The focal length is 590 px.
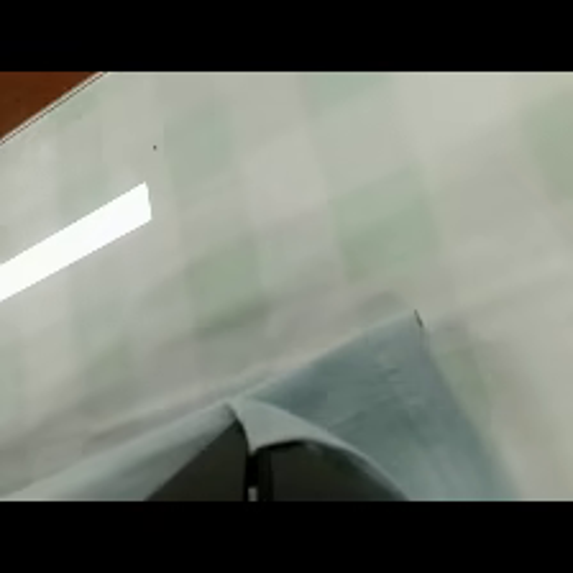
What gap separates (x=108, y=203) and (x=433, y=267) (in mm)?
184

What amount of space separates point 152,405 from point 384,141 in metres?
0.16

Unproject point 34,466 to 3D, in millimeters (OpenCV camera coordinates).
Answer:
(-115, 80, 316)

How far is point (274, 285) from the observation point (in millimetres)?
261

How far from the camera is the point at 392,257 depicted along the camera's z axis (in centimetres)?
23.6

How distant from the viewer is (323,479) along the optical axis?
0.14 metres

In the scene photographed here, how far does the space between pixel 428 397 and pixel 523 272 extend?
0.183ft

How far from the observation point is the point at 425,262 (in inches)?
8.96

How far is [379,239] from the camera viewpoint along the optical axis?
23.9cm

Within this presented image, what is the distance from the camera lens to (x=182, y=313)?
0.932 feet

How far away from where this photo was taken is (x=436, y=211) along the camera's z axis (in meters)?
0.23

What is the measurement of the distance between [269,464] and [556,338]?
0.11m

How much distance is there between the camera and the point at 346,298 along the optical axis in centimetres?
24.3

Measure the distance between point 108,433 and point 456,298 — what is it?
7.01 inches

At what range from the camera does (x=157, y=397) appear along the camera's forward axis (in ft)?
0.93

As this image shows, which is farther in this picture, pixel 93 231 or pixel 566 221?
pixel 93 231

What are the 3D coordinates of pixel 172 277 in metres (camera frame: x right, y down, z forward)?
(-0.038, -0.020, 0.292)

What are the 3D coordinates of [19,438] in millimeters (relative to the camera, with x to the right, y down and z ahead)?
(-127, 67, 326)

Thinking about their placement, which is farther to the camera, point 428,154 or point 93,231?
point 93,231

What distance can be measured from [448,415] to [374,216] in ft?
0.28
